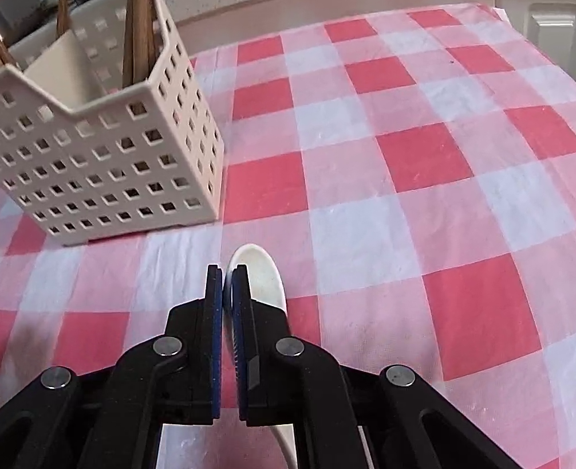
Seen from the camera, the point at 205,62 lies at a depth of 39.4 cm.
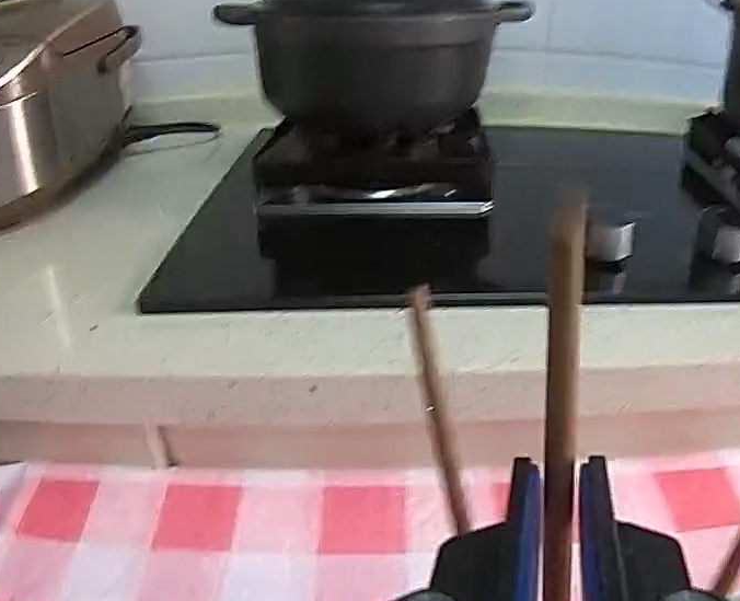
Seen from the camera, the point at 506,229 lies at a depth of 56.0 cm.
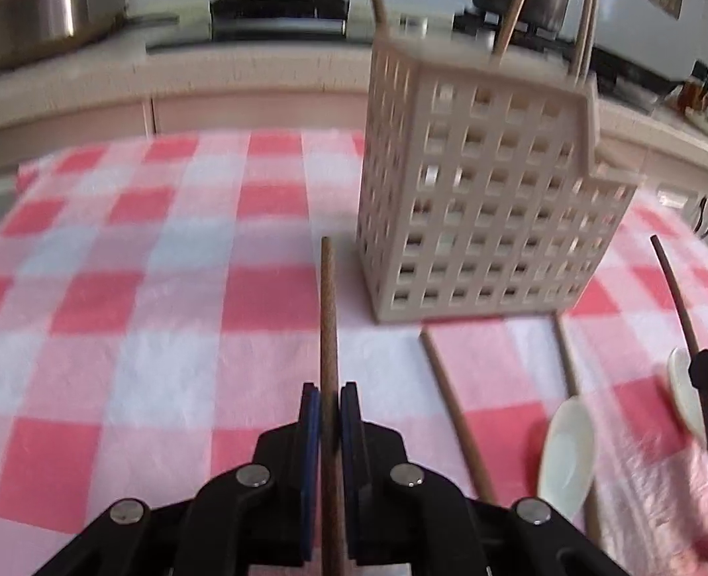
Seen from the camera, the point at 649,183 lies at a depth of 58.6 cm.
